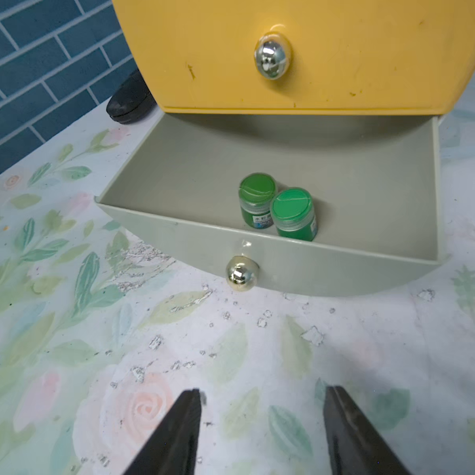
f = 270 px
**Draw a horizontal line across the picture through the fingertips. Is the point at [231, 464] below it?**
yes

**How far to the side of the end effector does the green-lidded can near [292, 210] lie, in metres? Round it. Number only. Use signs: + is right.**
+0.03

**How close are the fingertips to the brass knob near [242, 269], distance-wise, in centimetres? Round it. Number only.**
9

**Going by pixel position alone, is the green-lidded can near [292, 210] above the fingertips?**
yes

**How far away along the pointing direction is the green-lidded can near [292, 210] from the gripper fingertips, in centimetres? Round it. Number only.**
13

